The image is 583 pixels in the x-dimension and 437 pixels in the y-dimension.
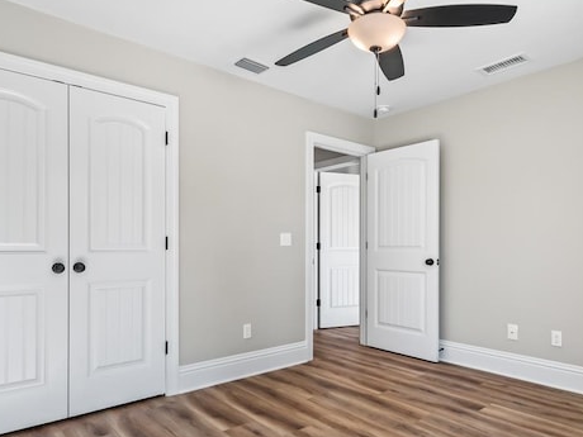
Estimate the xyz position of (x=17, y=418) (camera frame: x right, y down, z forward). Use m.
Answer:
(-1.63, 1.19, 2.12)

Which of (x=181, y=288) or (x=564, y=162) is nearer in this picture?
(x=181, y=288)

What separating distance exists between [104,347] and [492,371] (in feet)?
10.8

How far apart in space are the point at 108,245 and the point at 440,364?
322 cm

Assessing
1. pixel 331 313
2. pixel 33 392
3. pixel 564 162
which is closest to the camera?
pixel 33 392

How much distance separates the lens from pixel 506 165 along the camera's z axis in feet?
12.5

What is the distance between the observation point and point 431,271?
13.3 feet

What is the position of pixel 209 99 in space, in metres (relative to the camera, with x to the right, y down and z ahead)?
(-0.68, -0.97, 3.28)

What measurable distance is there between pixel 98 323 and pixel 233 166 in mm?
1660

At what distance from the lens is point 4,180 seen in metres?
2.18

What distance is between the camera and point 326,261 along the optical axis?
5602 mm

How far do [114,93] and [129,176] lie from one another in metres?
0.57

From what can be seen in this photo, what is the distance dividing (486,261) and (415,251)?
62 cm

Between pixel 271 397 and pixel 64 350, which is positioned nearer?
pixel 64 350

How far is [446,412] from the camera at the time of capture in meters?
2.74

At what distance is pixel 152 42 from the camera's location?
2.88 metres

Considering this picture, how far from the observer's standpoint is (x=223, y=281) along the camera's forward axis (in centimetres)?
326

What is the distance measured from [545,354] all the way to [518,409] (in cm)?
82

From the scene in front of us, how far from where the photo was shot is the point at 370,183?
4613 mm

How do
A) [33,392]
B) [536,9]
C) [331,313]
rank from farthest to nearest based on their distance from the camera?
1. [331,313]
2. [536,9]
3. [33,392]

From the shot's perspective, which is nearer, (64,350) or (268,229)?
(64,350)

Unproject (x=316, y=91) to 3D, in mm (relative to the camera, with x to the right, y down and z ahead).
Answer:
(215, -1189, 3931)

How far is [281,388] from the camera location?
10.2 feet
